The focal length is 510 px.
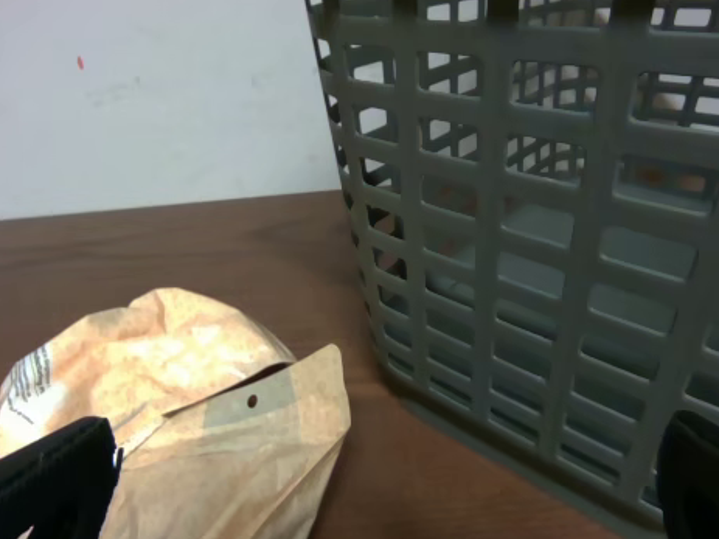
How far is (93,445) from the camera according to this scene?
8.8 cm

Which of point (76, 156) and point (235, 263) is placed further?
point (76, 156)

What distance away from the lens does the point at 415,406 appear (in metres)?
0.319

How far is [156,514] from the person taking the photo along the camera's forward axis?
233 millimetres

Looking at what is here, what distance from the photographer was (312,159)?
602 millimetres

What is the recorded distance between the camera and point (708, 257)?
14.8 cm

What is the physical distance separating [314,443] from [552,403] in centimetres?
11.4

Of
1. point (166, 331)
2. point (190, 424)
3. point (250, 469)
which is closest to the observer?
point (250, 469)

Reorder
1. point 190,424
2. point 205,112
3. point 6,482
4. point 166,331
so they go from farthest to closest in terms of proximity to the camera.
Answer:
point 205,112 > point 166,331 > point 190,424 > point 6,482

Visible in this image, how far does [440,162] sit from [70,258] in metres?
0.451

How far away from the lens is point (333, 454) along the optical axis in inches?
9.49

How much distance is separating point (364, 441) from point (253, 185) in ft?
1.292

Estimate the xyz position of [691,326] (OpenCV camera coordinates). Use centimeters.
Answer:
(10.8, 1.9, 16.4)

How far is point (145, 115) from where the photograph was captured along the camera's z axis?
554 mm

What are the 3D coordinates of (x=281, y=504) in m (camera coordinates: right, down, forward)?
(-0.034, 0.103, 0.221)

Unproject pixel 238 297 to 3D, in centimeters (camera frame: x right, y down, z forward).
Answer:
(-10.5, 2.4, 43.7)

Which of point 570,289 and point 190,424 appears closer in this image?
point 570,289

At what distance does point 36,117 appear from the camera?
54.2 centimetres

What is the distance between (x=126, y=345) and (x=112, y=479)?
225mm

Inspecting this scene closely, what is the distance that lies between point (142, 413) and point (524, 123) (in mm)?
263

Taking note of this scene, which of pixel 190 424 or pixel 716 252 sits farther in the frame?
pixel 190 424

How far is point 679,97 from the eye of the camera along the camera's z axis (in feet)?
1.586

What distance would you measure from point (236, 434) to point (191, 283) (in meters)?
0.210
